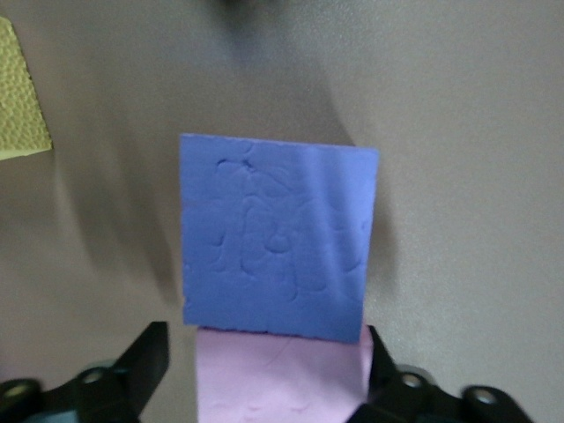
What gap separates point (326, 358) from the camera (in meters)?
0.11

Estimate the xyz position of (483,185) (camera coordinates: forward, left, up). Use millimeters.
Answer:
(152, -89, 13)

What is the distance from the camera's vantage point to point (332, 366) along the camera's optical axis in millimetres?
113

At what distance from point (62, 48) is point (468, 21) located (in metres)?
0.18

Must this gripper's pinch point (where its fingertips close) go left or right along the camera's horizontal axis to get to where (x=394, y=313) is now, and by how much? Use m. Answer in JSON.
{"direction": "right", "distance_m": 0.065}

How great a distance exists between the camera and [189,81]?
15.3cm

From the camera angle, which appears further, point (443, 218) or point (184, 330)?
point (184, 330)

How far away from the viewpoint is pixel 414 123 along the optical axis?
14.9 centimetres

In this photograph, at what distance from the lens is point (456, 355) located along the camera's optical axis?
171mm

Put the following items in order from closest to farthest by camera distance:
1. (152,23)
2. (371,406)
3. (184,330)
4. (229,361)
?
(371,406) < (229,361) < (152,23) < (184,330)

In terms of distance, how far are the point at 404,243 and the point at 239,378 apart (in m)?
0.10

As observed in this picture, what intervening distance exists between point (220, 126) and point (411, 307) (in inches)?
4.98

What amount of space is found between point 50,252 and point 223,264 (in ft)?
0.42

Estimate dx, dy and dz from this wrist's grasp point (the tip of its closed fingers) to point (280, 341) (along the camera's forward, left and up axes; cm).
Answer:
(-5.1, -0.9, 2.0)

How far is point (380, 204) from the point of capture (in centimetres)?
15.8

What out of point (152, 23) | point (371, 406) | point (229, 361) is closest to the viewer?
point (371, 406)

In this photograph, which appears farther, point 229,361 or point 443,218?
point 443,218

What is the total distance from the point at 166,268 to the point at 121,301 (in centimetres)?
3.3

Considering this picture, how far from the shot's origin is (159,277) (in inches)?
6.93

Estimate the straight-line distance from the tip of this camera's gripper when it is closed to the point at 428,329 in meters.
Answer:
0.08

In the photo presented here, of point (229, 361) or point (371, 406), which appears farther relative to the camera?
point (229, 361)

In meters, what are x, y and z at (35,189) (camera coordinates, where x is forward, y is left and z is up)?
(0.171, 0.126, 0.013)

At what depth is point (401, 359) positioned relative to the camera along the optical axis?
174 mm

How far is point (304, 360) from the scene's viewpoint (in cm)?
11.3

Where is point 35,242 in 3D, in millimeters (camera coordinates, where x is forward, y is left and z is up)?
(178, 131, -14)

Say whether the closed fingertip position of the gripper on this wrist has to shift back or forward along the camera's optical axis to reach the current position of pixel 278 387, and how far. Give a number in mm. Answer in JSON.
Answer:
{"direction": "back", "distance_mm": 49}

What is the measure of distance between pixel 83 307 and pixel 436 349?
18.7 cm
